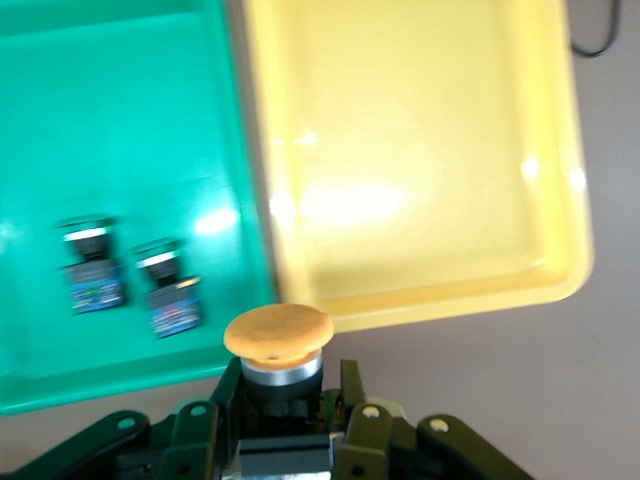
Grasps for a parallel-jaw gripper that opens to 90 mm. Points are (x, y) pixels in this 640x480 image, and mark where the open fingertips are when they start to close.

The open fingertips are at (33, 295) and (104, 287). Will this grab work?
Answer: No

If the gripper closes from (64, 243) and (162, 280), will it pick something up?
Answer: No

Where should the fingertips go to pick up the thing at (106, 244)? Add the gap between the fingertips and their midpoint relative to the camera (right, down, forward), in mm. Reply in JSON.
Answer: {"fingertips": [[83, 216], [117, 312]], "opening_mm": 88, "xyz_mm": [-191, 20, 330]}

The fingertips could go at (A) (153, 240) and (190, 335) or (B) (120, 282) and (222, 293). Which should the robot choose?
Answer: A

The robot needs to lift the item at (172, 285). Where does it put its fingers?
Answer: [[141, 292], [212, 281]]

